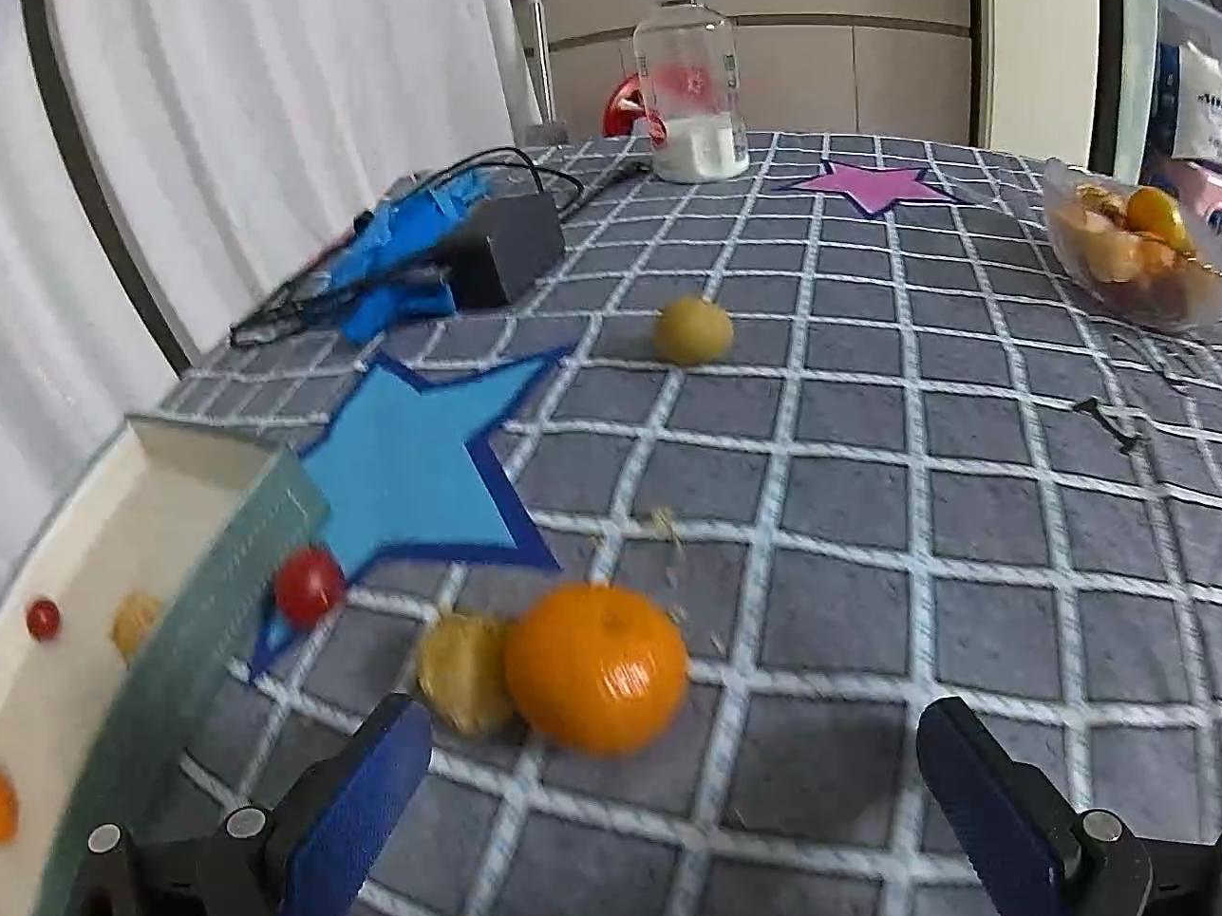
Measured across, the yellow fruit seen at column 693, row 333 comes to 2.8 centimeters.
The direct distance between the red fruit seen at column 309, row 582 and the yellow fruit seen at column 693, row 333 works out to 14.8 centimeters.
Of the yellow fruit seen at column 693, row 333 and the red fruit seen at column 309, row 582, the one nearer the lens is the red fruit.
